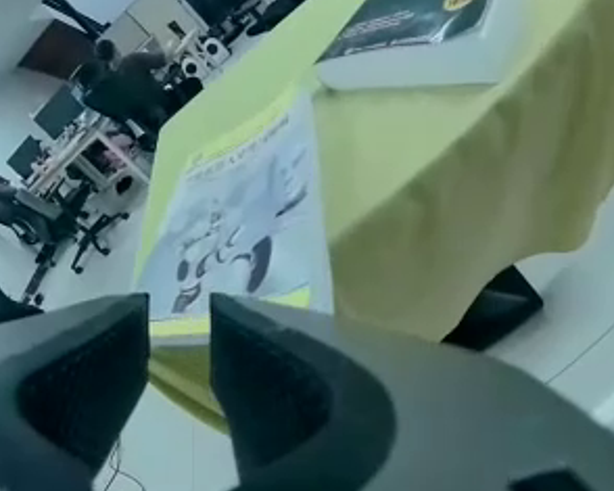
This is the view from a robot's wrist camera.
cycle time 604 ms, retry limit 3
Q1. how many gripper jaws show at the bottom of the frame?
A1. Two gripper jaws are showing.

Q2. whether the white book at 234,209 is farther from the viewer than pixel 214,118
A2. no

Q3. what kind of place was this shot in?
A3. It looks like an office or lab with desks, monitors and chairs.

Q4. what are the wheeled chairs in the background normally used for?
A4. They're for sitting on while working at a desk.

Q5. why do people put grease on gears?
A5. Grease cuts friction and wear between the gear teeth.

Q6. Compute the depth of pixel 34,168 in camera coordinates.
A6. About 221.1 cm.

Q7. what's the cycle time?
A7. 604 ms

